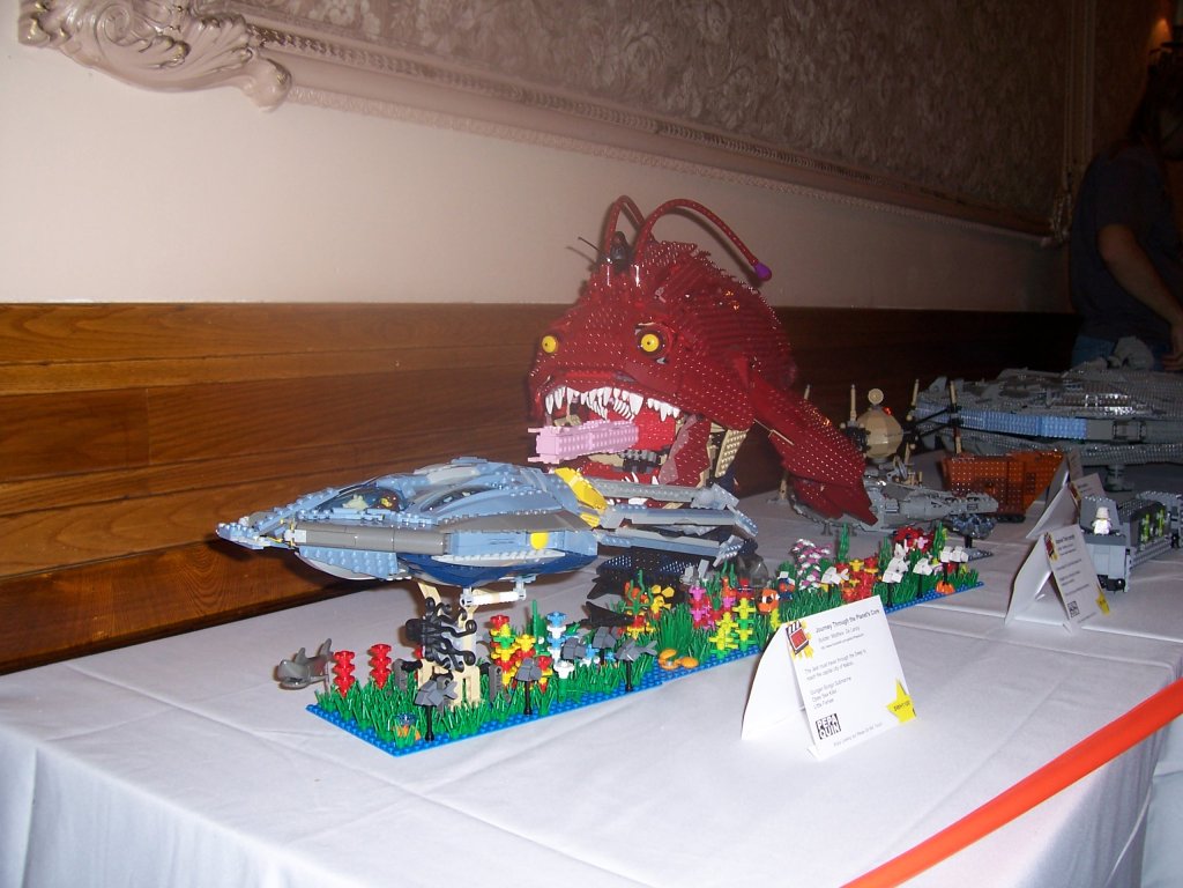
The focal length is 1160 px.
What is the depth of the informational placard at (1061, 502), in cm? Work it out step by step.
Edge pixels: (1029, 540), (1097, 473)
Physical span ≈ 13.1 cm
Span in pixels = √((1097 − 1029)² + (540 − 473)²) = 95 px
Depth = focal length × physical span ÷ span in pixels = 1160 × 13.1 ÷ 95 = 160.0 cm
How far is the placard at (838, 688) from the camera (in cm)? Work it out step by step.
Edge pixels: (740, 737), (908, 685)
Physical span ≈ 13.0 cm
Span in pixels = √((908 − 740)² + (737 − 685)²) = 176 px
Depth = focal length × physical span ÷ span in pixels = 1160 × 13.0 ÷ 176 = 85.7 cm
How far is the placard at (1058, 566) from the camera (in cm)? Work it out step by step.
Edge pixels: (1007, 609), (1108, 609)
Physical span ≈ 10.3 cm
Span in pixels = 1108 − 1007 = 101 px
Depth = focal length × physical span ÷ span in pixels = 1160 × 10.3 ÷ 101 = 118.3 cm
